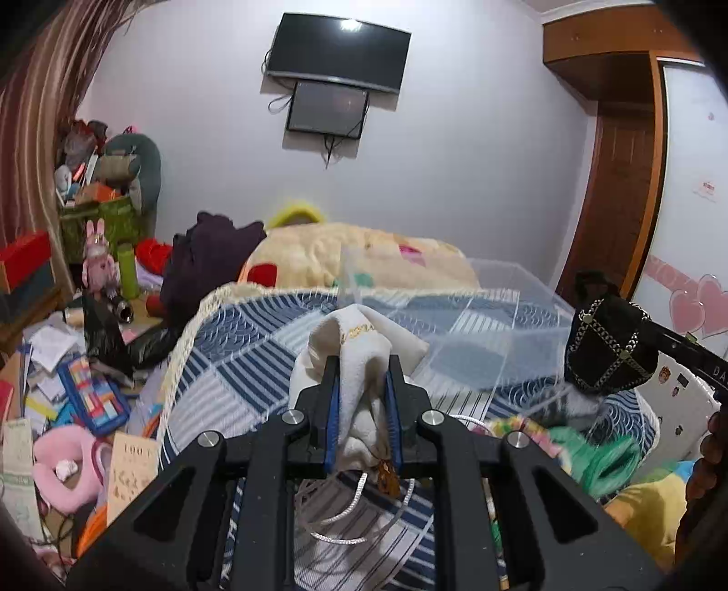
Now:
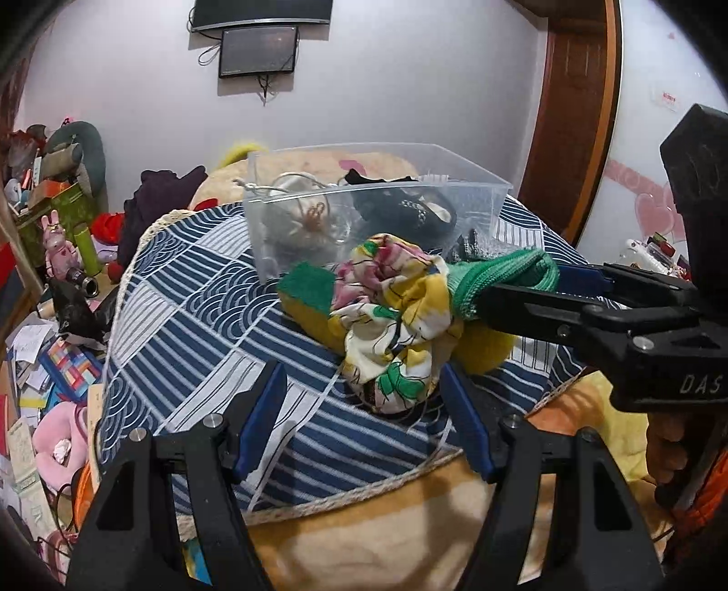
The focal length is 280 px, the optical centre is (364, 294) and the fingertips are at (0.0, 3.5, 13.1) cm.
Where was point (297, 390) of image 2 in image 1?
[399, 527]
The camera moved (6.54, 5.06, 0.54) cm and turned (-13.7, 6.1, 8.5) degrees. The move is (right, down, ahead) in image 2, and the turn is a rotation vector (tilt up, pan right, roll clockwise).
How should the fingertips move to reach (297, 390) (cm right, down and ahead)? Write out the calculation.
Match in image 1: (399, 527)
Lens distortion: too large to triangulate
Estimated depth ≈ 15.8 cm
Right of the camera ≈ -4.0 cm
Down from the camera ≈ 5.8 cm
Offset = (right, down, depth) − fingertips = (-4.0, 5.8, 15.8) − (0.0, 3.5, 13.1) = (-4.0, 2.3, 2.7) cm
Would closing now pinch that exact spot? no
